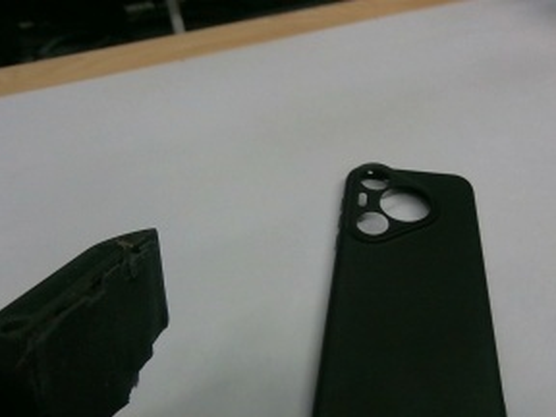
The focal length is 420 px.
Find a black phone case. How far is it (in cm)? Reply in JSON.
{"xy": [410, 404], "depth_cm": 17.0}
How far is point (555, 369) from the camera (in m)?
0.19
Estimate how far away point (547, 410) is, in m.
0.18
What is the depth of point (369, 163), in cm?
28.2
